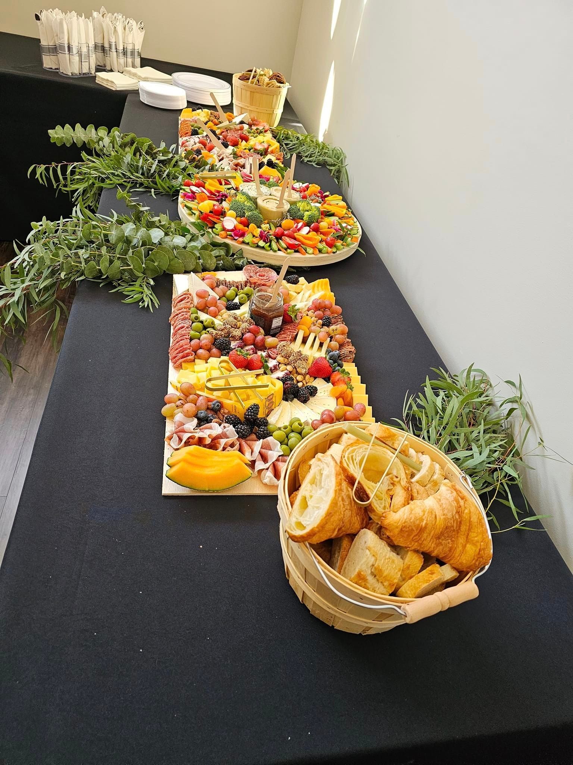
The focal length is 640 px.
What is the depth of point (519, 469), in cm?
112.8
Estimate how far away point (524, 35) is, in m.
1.157
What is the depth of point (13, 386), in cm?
195.5
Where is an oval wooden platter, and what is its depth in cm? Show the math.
Location: (279, 256)
Opposite edges: (180, 218), (348, 256)
Span in the image = √((348 − 180)² + (256 − 218)²) = 172 px
Real span ≈ 41.8 cm
Depth = focal length × real span / span in the image = 640 × 41.8 / 172 = 155.5 cm
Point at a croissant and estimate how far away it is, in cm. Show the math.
Location: (442, 528)
Opposite edges: (387, 512), (490, 543)
Span in the image = √((490 − 387)² + (543 − 512)²) = 108 px
Real span ≈ 13.1 cm
Depth = focal length × real span / span in the image = 640 × 13.1 / 108 = 77.6 cm
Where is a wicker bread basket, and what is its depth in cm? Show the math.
Location: (342, 591)
Opposite edges: (296, 447), (399, 623)
Span in the image = √((399 − 296)² + (623 − 447)²) = 204 px
Real span ≈ 25.1 cm
Depth = focal length × real span / span in the image = 640 × 25.1 / 204 = 78.7 cm
